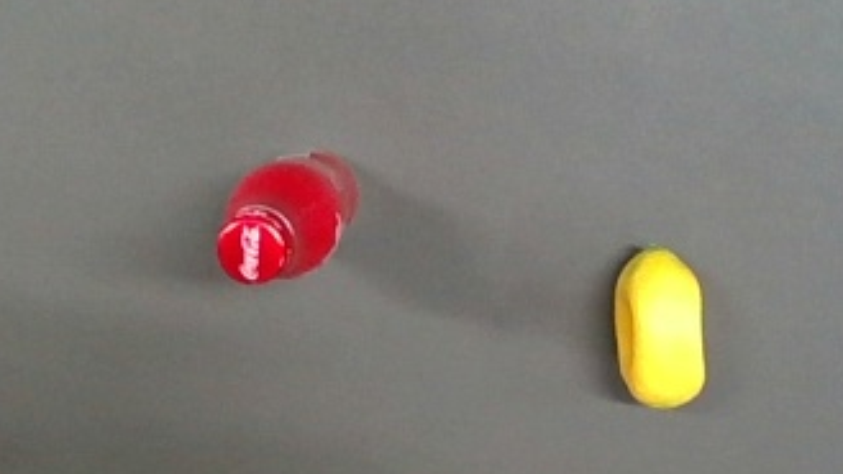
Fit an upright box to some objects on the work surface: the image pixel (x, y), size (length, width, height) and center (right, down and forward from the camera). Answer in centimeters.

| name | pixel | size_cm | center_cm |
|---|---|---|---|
| red bottle | [288, 216] | [4.4, 3.9, 18.3] | [-5.2, -1.7, 45.5] |
| yellow toy | [657, 295] | [7.8, 4.1, 4.8] | [12.5, 4.8, 53.3] |

